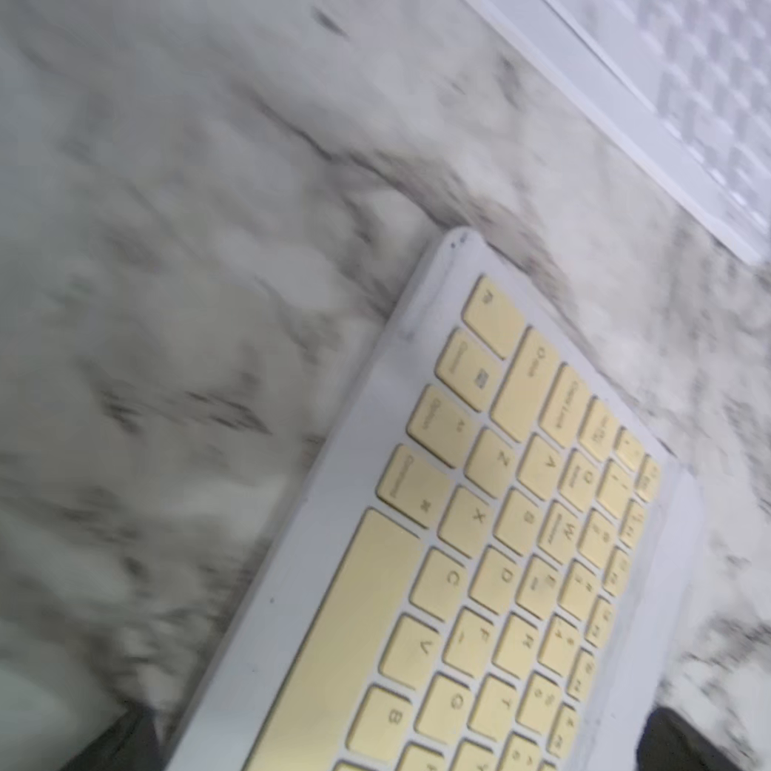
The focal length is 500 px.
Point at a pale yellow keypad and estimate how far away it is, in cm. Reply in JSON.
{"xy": [469, 368], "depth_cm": 11.9}
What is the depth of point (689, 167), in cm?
16.1
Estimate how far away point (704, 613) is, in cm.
17.6
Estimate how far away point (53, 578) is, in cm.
7.9
